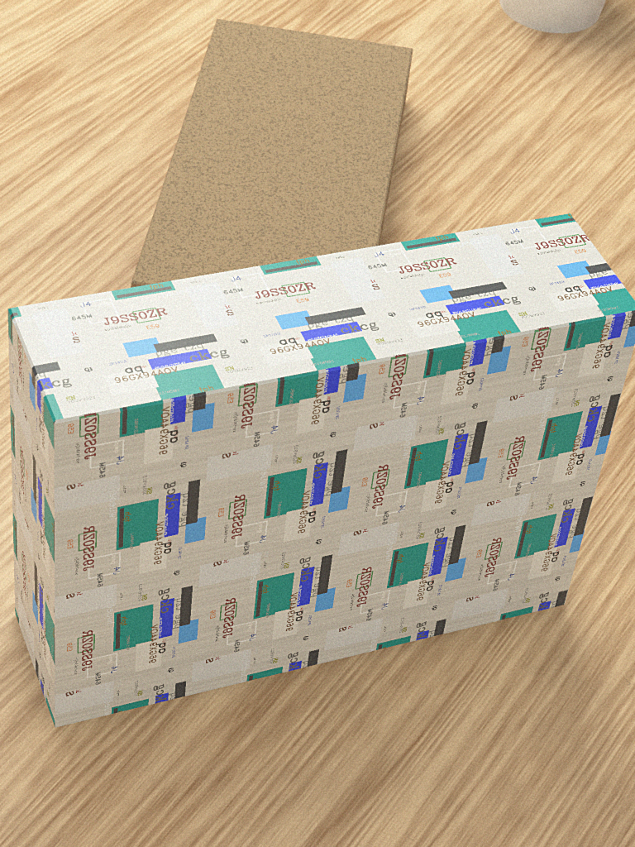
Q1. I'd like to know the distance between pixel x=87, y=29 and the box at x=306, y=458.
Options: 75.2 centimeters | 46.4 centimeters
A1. 46.4 centimeters

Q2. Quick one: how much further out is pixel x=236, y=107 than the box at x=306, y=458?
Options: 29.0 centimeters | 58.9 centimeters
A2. 29.0 centimeters

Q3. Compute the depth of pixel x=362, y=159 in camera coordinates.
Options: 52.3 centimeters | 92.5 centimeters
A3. 92.5 centimeters

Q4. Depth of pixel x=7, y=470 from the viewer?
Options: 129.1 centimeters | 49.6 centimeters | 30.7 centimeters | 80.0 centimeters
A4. 80.0 centimeters

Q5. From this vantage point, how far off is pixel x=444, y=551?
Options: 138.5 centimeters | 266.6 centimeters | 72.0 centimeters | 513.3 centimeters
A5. 72.0 centimeters

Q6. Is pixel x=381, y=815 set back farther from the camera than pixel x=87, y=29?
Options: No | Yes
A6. No

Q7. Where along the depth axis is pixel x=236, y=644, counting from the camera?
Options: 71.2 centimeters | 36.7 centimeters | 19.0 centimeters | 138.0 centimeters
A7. 71.2 centimeters

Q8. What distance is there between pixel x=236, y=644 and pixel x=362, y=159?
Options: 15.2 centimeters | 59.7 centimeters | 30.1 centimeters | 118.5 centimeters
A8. 30.1 centimeters

